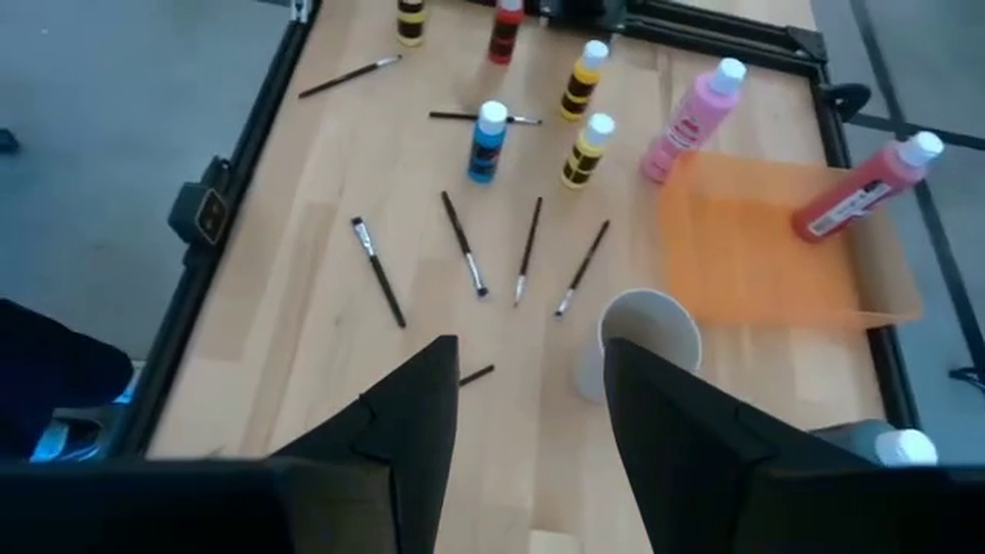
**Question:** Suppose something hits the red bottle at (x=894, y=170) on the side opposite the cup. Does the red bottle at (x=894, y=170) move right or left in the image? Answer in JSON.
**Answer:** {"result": "left"}

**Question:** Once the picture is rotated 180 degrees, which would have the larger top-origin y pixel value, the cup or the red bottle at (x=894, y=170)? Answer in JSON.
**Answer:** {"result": "the red bottle"}

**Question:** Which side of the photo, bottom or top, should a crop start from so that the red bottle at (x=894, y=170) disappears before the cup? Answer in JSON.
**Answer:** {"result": "top"}

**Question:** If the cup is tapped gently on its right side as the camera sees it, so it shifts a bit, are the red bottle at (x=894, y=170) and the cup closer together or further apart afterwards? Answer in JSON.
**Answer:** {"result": "further apart"}

